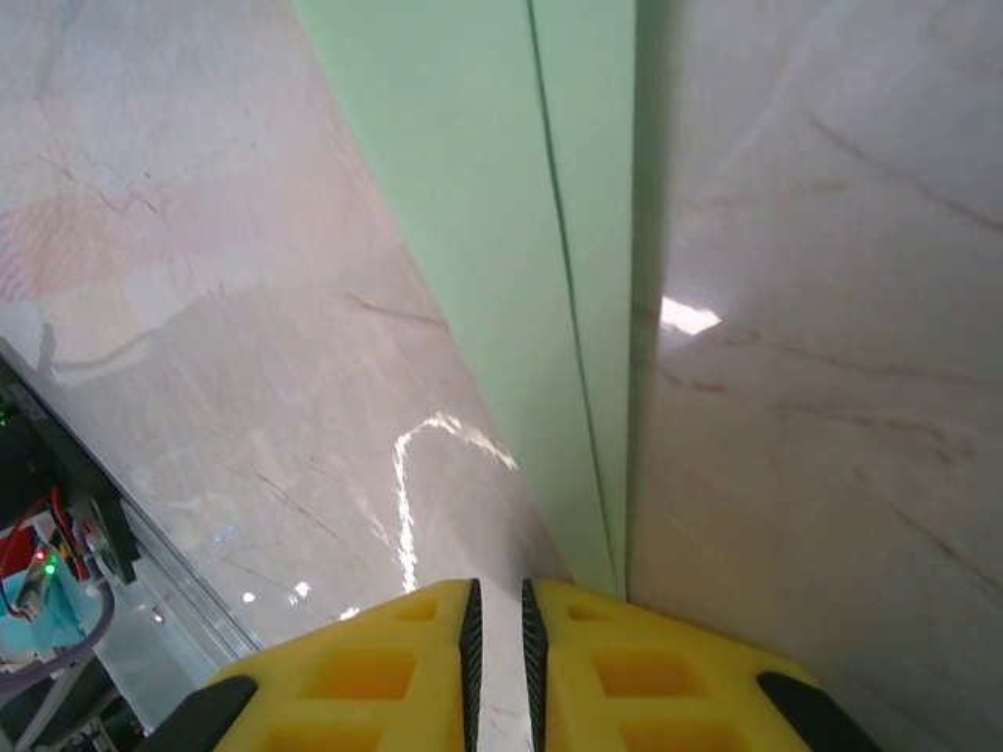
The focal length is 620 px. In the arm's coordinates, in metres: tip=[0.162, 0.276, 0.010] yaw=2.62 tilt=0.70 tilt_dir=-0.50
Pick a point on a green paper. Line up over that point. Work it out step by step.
Green paper: at (433, 77)
Going straight down, the gripper lands at: (523, 591)
Error right in the image ≈ -0.010 m
Error up in the image ≈ 0.072 m
Image right, in the arm's axes = (cos(yaw), sin(yaw)) = (cos(2.62), sin(2.62)) = (-0.867, 0.498)
Image up, in the arm's axes = (-sin(yaw), cos(yaw)) = (-0.498, -0.867)
Move = error right × image right + error up × image up = -0.010 × (-0.867, 0.498) + 0.072 × (-0.498, -0.867) = (-0.027, -0.067) m
Goal = tip + move = (0.162, 0.276) + (-0.027, -0.067) = (0.135, 0.209) m
Distance to move = √((-0.027)² + (-0.067)²) = 0.072 m
Already lined up (within 0.02 m)? 0.072 ≥ 0.02, so no
